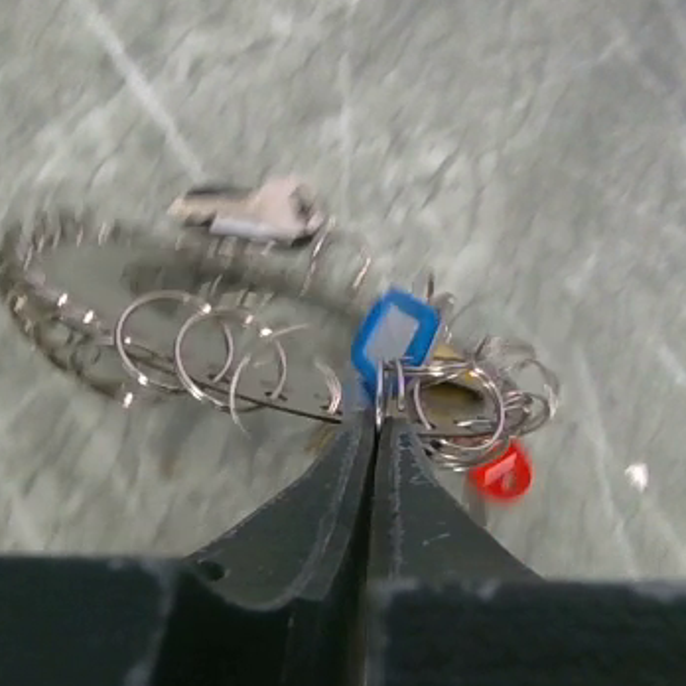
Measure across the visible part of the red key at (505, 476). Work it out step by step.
Physical span ≈ 2.1 cm
Edges: (482, 492), (529, 460)
Span in the image = √((529 - 482)² + (492 - 460)²) = 57 px
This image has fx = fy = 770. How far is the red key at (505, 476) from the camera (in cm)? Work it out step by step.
Distance from the camera = focal length · physical span / span in the image = 770 · 2.1 / 57 = 28.4 cm
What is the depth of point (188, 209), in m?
0.277
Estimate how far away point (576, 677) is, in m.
0.031
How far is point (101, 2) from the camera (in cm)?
30.1
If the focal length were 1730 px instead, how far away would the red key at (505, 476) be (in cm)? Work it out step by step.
Distance from the camera = focal length · physical span / span in the image = 1730 · 2.1 / 57 = 63.7 cm
